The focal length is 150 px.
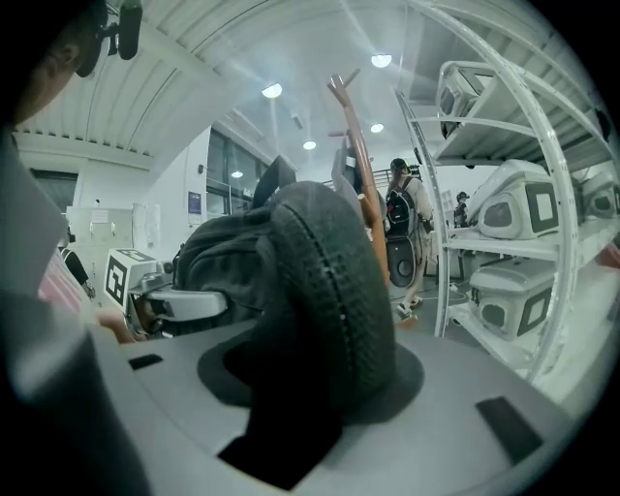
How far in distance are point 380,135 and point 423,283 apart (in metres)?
5.727

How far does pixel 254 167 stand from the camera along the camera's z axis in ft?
16.306

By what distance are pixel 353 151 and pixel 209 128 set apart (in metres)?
4.492

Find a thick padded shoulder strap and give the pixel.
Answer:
(333,280)

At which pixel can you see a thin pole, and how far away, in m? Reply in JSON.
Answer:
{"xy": [367, 184], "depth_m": 0.360}

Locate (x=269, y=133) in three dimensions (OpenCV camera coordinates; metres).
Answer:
(-1.346, -3.824, 4.164)

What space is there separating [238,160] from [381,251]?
5.458 m

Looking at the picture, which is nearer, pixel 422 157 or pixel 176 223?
pixel 422 157

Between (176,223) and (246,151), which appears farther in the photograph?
(246,151)

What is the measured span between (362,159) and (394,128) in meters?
6.331

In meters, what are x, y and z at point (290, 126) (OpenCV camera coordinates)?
(-0.630, -3.907, 3.990)

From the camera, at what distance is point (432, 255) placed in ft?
4.876

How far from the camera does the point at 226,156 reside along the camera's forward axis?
3.708 meters

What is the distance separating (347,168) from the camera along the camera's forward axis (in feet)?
1.282

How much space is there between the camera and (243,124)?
352.4 centimetres

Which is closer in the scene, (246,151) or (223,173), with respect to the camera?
(223,173)

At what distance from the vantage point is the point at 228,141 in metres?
3.752

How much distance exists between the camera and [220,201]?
3502mm

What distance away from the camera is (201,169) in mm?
2616
